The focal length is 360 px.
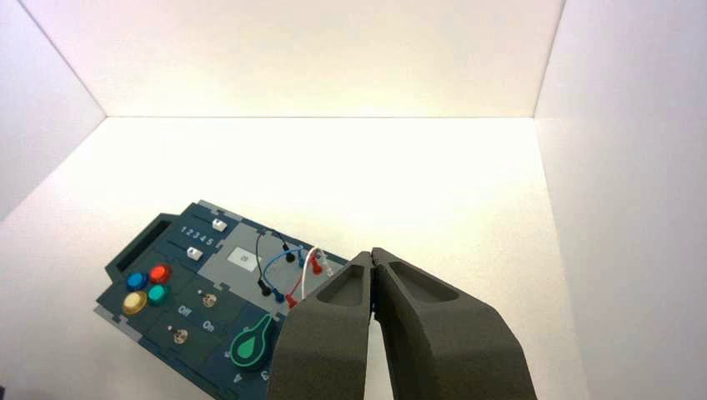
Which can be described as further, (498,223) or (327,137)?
(327,137)

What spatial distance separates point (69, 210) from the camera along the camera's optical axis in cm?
76.1

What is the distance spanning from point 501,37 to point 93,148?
989 millimetres

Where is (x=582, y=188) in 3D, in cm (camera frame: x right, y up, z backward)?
(32.6, 1.3, -49.8)

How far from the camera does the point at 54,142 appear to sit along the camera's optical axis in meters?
0.854

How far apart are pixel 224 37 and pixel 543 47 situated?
633 millimetres

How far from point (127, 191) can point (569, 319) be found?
0.869m

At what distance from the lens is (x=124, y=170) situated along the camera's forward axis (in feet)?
2.710

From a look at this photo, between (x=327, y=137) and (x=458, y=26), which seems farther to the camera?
(x=327, y=137)

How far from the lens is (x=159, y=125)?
0.934 metres

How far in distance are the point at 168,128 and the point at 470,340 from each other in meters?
1.005

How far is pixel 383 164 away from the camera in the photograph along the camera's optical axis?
2.424 ft

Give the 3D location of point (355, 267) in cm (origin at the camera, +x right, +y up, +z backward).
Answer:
(0.1, -2.2, -11.4)

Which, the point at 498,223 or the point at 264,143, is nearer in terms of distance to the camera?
the point at 498,223

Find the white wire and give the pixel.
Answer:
(303, 274)

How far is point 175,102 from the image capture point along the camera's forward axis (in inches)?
35.30

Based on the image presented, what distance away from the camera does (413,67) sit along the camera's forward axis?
730mm

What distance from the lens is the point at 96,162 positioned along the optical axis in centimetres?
86.2
